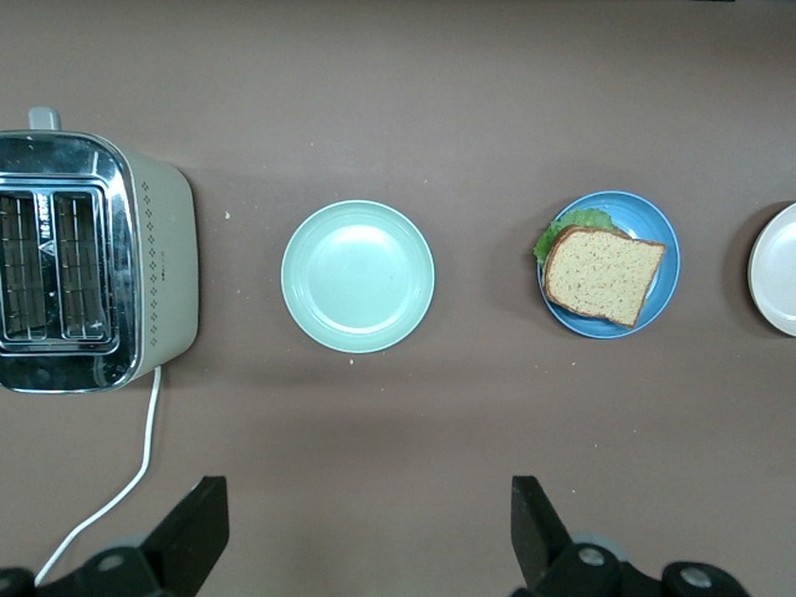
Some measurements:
[request] The toaster seen at (x=93, y=259), left or right of the fingertips, and how much? Tell me briefly.
[reply] Around 11.8 in to the left.
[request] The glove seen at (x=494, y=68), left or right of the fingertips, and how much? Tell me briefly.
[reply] There isn't a glove in this view.
